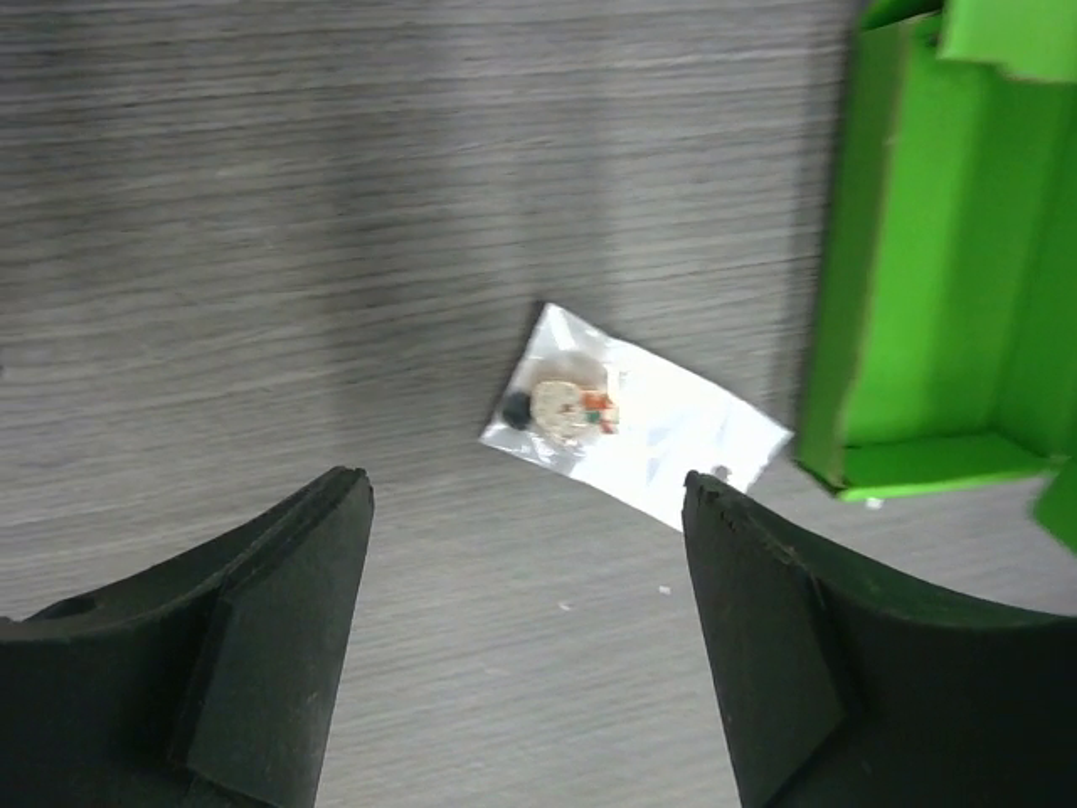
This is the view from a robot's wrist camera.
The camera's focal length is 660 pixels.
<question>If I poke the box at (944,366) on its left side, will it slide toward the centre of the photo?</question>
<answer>no</answer>
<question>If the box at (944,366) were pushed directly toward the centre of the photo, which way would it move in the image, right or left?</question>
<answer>left</answer>
